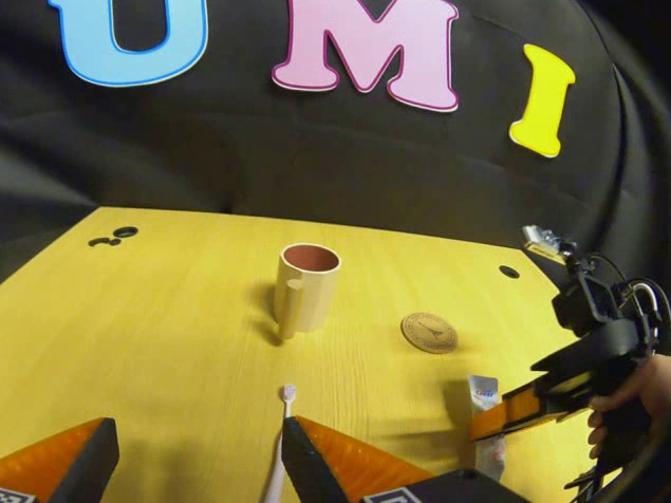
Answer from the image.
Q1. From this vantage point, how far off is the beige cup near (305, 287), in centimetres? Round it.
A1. 39 cm from the camera.

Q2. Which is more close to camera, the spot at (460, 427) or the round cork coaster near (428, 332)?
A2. The spot at (460, 427) is closer to the camera.

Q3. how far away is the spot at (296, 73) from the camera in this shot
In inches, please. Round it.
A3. 20 in, roughly.

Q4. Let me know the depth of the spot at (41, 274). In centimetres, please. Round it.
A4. Depth: 38 cm.

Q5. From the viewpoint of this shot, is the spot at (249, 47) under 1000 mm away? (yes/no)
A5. yes

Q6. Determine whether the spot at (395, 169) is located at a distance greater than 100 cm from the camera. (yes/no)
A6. no

